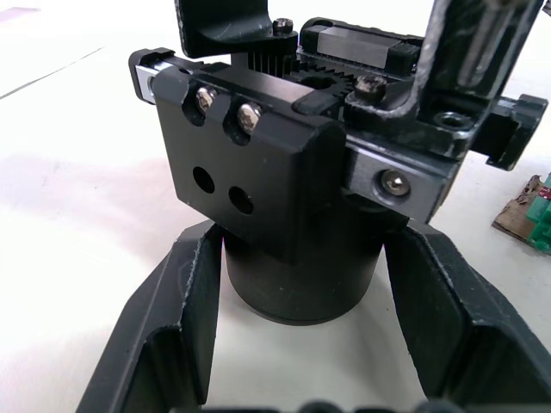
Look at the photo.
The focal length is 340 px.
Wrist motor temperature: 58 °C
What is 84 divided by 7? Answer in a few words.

12

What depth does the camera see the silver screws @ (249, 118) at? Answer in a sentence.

Its depth is about 5.9 centimetres.

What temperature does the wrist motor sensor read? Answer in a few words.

58 °C

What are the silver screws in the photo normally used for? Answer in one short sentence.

They are used to fasten parts together.

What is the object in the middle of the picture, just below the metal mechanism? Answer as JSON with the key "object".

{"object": "black cylinder"}

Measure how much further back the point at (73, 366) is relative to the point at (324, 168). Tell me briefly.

Around 2.9 centimetres, I think.

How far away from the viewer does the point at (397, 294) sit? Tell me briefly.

Close to 8.2 centimetres.

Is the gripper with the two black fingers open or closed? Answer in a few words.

It is open.

